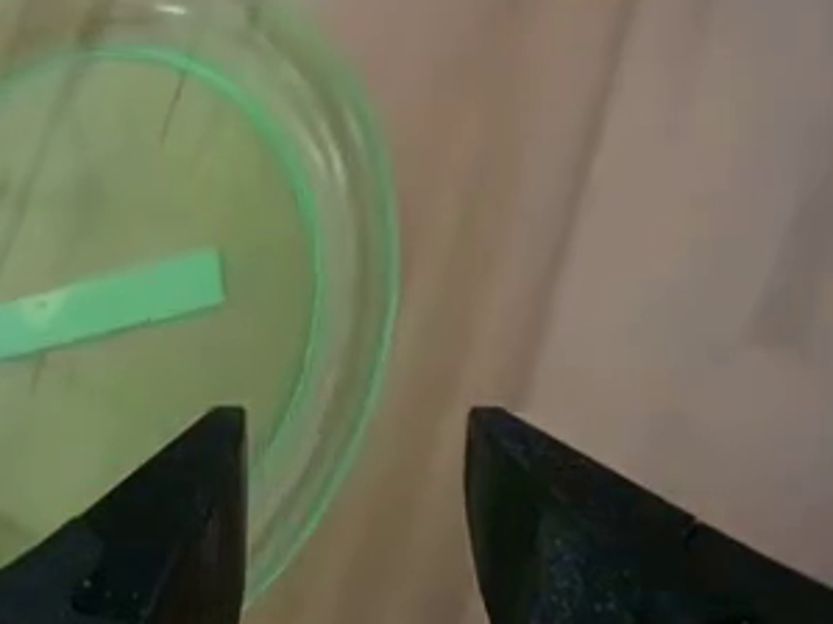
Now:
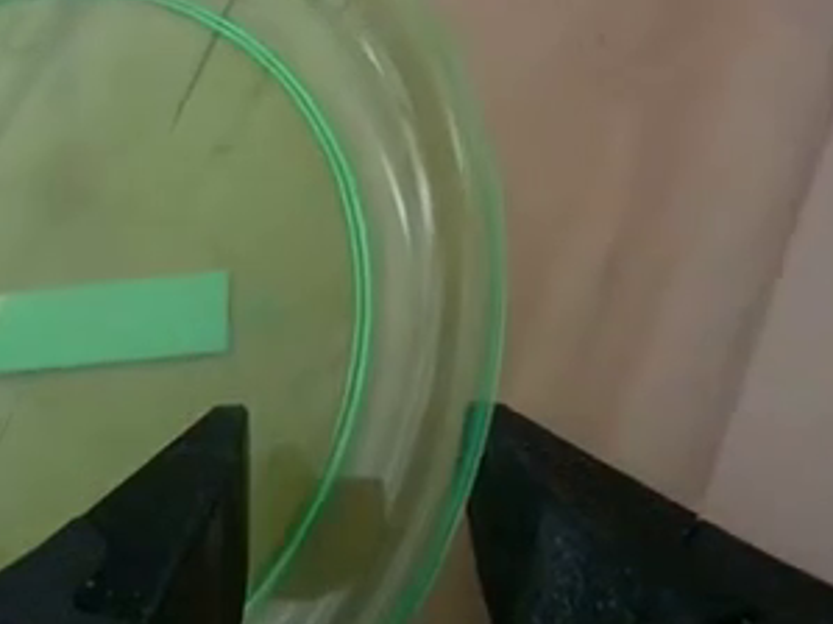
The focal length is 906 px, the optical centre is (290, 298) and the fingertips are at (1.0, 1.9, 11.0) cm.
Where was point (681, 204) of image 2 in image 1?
[509, 180]
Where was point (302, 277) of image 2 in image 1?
[267, 242]
